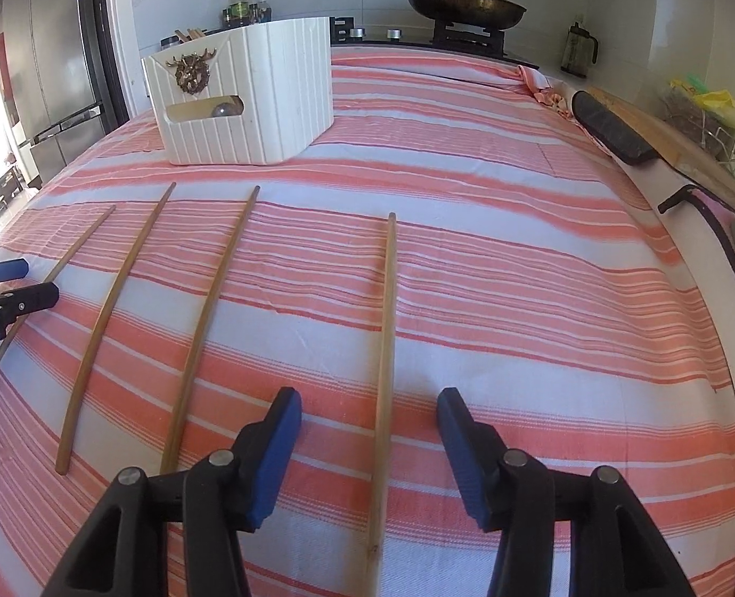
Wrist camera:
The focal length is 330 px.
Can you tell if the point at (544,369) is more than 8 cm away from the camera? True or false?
True.

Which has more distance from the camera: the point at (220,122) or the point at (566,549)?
The point at (220,122).

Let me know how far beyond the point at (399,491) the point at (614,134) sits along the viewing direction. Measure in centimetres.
Around 17.0 cm.

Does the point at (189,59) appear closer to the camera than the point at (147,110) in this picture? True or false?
True.

